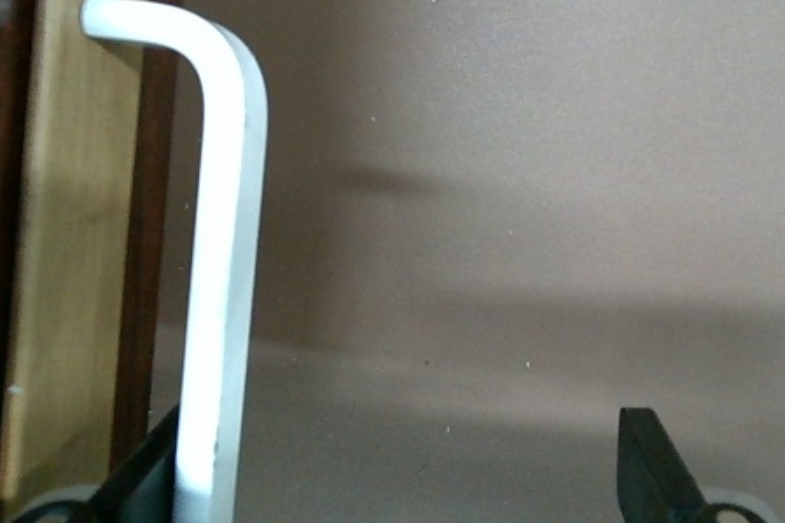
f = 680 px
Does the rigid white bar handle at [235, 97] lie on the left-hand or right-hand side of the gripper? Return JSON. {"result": "left"}
